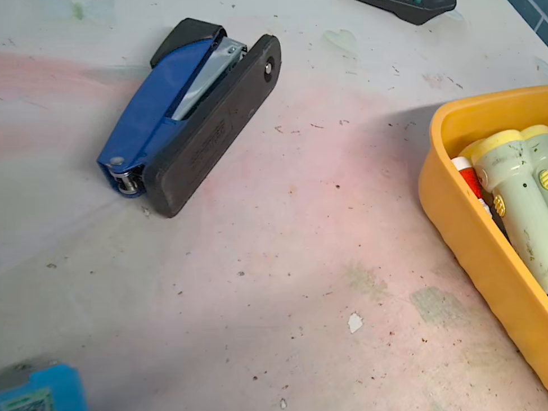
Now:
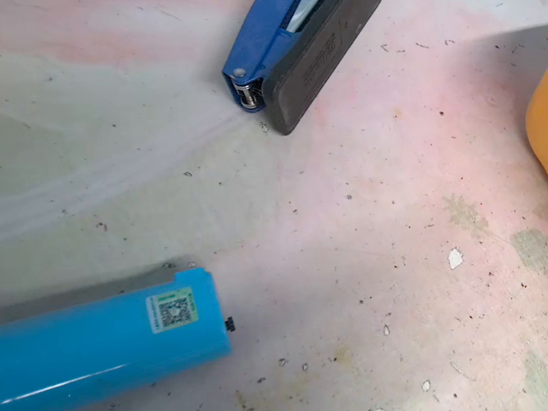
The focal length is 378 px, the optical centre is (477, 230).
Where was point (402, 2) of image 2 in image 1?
[296, 88]
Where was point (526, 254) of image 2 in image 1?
[425, 310]
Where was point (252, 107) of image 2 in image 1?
[132, 193]
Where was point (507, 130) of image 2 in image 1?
[402, 198]
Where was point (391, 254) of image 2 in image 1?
[287, 327]
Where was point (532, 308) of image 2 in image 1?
[433, 362]
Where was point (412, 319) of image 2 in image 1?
[310, 389]
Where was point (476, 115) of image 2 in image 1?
[372, 186]
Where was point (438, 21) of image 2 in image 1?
[332, 104]
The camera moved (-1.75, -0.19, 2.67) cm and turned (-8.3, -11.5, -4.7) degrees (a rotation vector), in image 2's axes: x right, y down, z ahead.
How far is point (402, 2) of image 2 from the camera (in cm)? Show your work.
Same point in image 1: (296, 88)
Lens distortion: small, but non-square pixels can throw off triangulation
Estimated depth ~ 30.0 cm
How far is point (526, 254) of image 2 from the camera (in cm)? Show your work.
Same point in image 1: (425, 310)
Lens distortion: small
Corrected for the turn = (425, 310) rotated by (8.3, 11.5, 4.7) degrees = (498, 252)
Disparity in x = 498 - 526 = -28 px
Pixels from centre = 498 - 477 = 21 px
Depth = (focal length * move right - pixels from centre * move ahead) / disparity = (378 * (-1.75) - 21 * 2.67) / (-28) = (-661.5 - 56.07) / (-28) = -717.57 / (-28) = 25.6 cm
